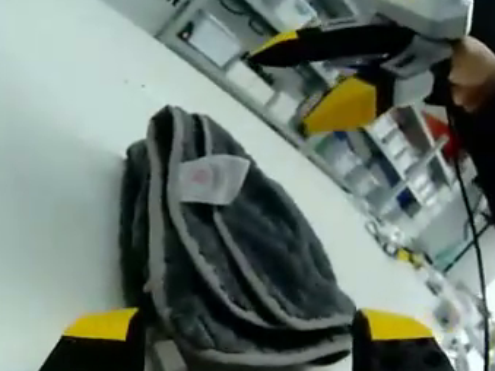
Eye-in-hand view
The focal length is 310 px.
Input: Assuming the grey towel seen at (234, 276) stays put, should the small white tag be carried down or up in the picture to reach it? Answer in JSON.
Output: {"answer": "down"}
Input: Looking at this image, is the small white tag narrow enough for a gripper whose fingers open to 2.6 inches? Answer in JSON.
Output: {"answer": true}
